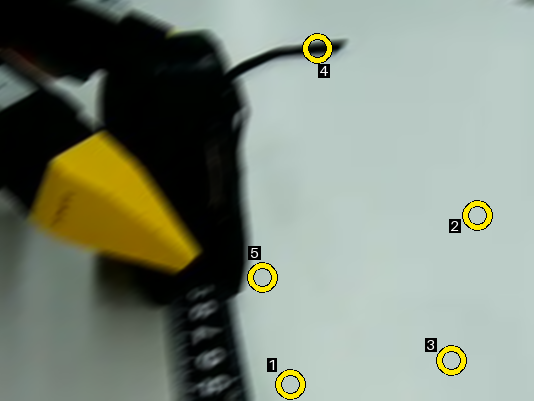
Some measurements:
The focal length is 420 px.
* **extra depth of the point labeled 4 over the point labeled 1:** 17 centimetres
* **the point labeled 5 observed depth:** 17 centimetres
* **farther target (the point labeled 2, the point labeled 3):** The point labeled 2
